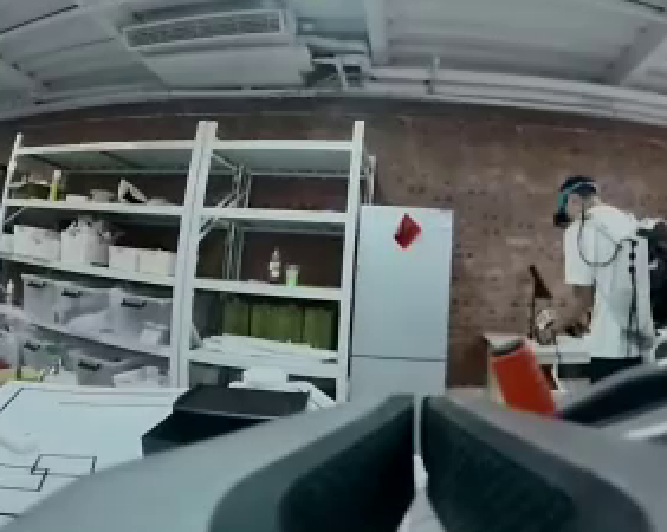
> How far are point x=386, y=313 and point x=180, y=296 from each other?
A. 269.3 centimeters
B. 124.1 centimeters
B
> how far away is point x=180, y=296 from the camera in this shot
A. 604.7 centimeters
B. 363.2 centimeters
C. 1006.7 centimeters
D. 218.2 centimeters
D
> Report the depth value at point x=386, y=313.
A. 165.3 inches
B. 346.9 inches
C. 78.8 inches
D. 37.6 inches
C
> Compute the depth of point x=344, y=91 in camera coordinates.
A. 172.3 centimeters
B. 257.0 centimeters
B
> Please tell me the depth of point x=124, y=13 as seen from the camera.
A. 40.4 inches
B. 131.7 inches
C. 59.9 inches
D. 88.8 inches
D
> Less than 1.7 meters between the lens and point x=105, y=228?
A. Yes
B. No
B
